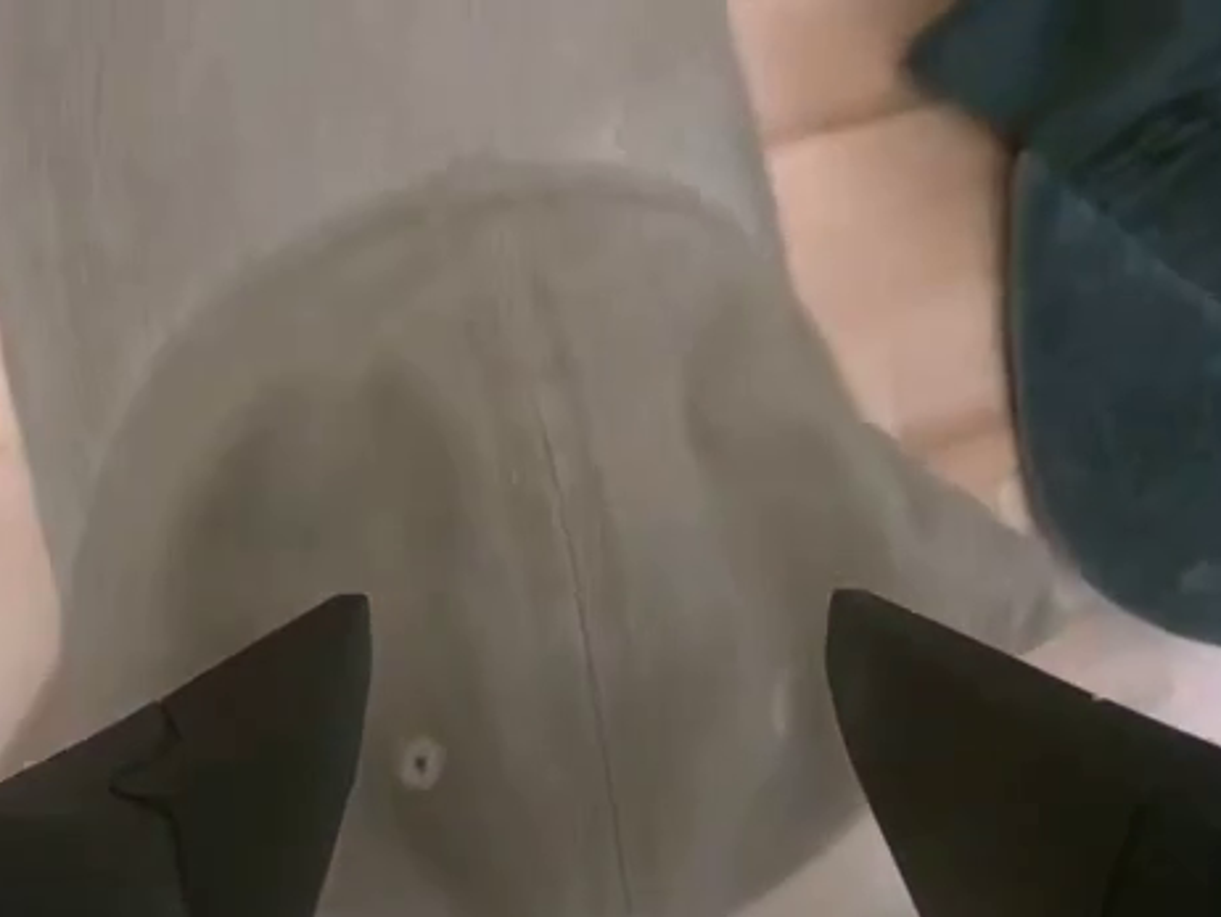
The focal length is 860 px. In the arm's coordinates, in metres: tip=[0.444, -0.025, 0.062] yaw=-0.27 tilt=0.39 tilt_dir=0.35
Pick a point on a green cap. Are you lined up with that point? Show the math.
Green cap: pixel (1203, 315)
Spot straight below the gripper: (577, 607)
Offset right in the image: about 0.157 m
Offset up in the image: about 0.045 m
Image right, in the arm's axes = (cos(yaw), sin(yaw)) = (cos(-0.27), sin(-0.27)) = (0.964, -0.267)
Image up, in the arm's axes = (-sin(yaw), cos(yaw)) = (0.267, 0.964)
Move = offset right * image right + offset up * image up = 0.157 * (0.964, -0.267) + 0.045 * (0.267, 0.964) = (0.163, 0.001) m
New position = tip + move = (0.444, -0.025) + (0.163, 0.001) = (0.607, -0.024) m
Distance to move = sqrt(0.163^2 + 0.001^2) = 0.163 m
Lined up (within 0.02 m)? 0.163 >= 0.02, so no
